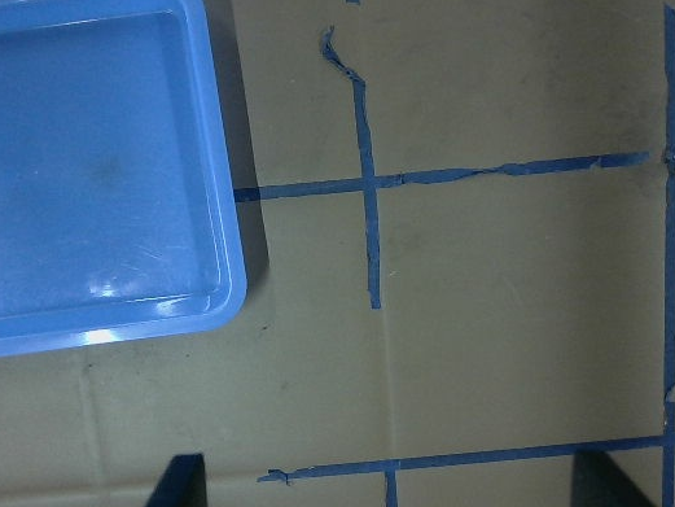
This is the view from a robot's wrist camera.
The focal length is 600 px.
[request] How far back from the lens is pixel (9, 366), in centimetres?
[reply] 50 centimetres
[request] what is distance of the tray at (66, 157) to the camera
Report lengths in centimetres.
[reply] 46 centimetres
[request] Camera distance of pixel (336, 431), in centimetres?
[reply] 51 centimetres
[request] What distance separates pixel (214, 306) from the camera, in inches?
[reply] 18 inches
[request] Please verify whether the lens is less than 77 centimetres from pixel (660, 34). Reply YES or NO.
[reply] YES
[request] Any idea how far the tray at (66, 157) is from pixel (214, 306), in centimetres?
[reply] 16 centimetres
